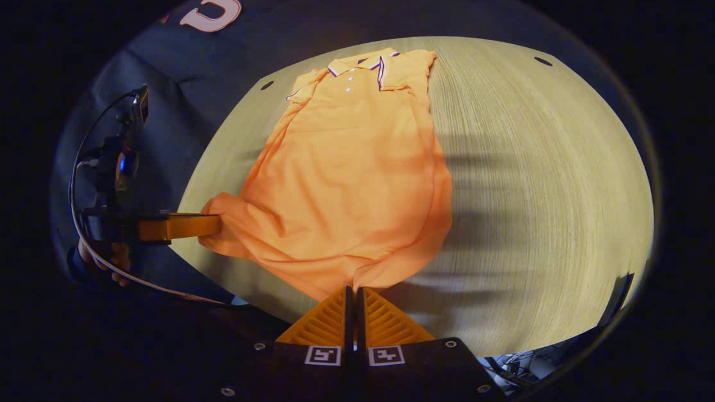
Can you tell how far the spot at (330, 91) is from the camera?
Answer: 30.6cm
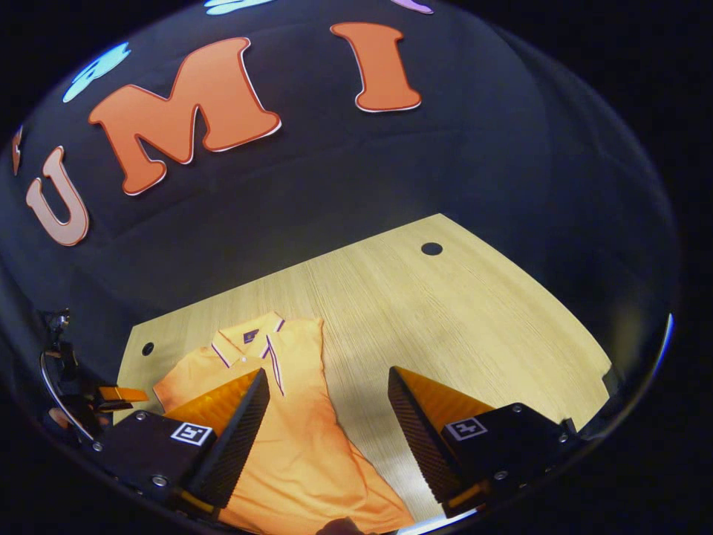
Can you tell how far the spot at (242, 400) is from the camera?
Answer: 9.6cm
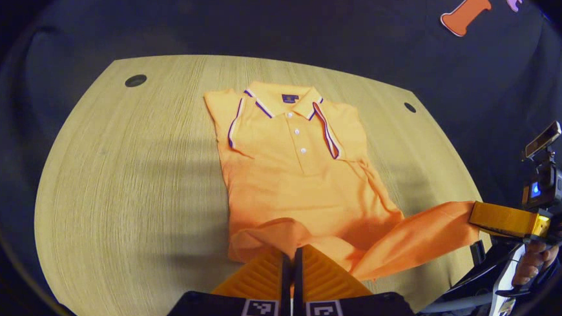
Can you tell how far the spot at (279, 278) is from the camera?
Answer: 9.8cm
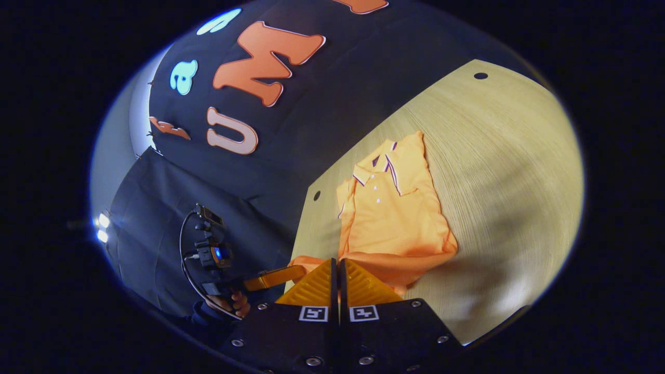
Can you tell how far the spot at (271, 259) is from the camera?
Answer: 109.3cm
